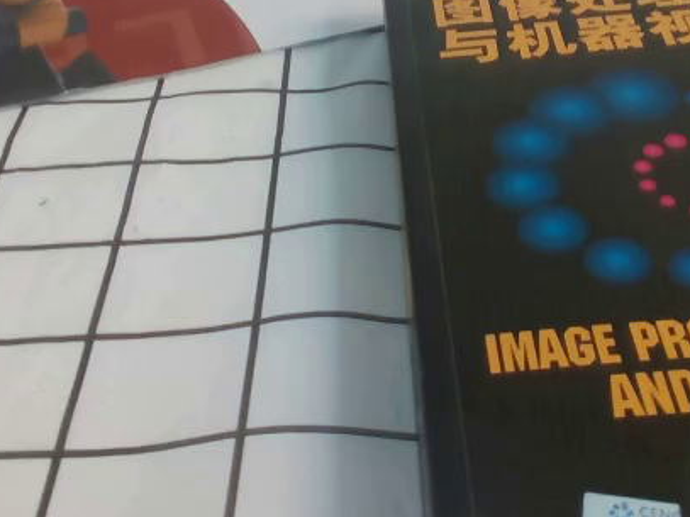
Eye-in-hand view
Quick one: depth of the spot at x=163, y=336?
~297 millimetres
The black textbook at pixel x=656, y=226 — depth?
~265 millimetres
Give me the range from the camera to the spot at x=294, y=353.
~287 millimetres
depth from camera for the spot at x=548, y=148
~293 millimetres
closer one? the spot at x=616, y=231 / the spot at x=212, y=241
The spot at x=616, y=231
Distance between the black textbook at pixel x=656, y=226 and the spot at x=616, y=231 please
~11 millimetres
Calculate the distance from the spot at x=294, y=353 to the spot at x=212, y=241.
~56 millimetres
